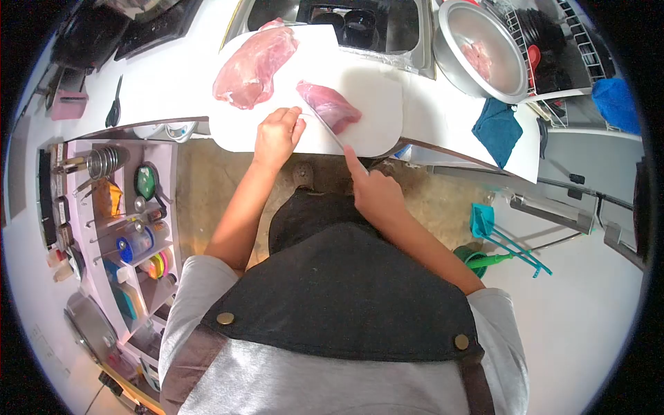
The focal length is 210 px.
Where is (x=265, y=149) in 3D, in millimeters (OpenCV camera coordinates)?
(-96, -95, 316)

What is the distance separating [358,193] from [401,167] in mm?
1044

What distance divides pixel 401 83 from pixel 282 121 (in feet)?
0.792

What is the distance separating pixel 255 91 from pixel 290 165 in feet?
2.825

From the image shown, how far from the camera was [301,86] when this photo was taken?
0.313m

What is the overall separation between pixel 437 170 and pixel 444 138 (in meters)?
0.987

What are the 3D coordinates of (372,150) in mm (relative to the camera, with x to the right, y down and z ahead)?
(86, -108, 372)

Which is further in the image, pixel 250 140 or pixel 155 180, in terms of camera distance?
pixel 155 180

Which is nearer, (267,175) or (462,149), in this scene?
(267,175)

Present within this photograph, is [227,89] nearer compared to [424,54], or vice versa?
[227,89]

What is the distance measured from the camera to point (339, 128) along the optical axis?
1.136 feet

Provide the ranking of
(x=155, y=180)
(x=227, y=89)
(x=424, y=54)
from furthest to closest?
(x=155, y=180) → (x=424, y=54) → (x=227, y=89)

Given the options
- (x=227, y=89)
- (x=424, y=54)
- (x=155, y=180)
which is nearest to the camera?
(x=227, y=89)

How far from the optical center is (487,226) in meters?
1.222

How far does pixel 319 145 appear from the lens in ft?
1.209

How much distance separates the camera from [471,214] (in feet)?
4.182

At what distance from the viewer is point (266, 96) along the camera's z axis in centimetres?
33.1

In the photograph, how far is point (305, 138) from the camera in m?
0.363

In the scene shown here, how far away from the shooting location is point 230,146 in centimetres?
36.0

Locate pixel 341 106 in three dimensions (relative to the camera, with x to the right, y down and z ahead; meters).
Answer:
(0.025, -0.169, 0.319)

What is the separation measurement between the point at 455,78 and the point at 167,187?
1.575 metres

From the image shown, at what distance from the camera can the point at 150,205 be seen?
3.401 ft

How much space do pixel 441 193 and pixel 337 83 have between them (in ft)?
4.096
